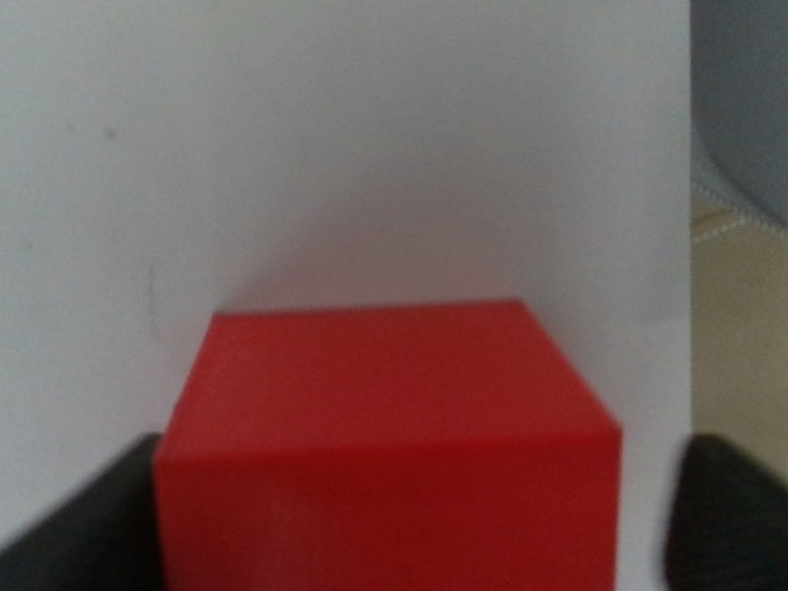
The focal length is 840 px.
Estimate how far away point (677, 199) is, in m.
0.15
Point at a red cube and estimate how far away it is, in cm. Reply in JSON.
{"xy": [385, 458], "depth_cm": 9.4}
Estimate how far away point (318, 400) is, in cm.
10.8
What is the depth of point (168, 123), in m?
0.14
